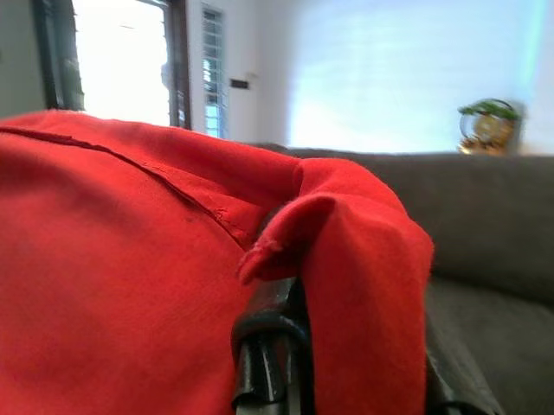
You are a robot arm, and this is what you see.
Comparing point [29, 146] and point [181, 211], the smaller distance from the camera belongs to point [181, 211].
The Euclidean distance from point [206, 326] to point [186, 150] measures 2.0in.
Measured from the camera, point [204, 181] is 4.0in away.
Judging by eye, point [186, 150] is 4.1in from the camera.
The distance between the lens and point [66, 342] is 3.3in.
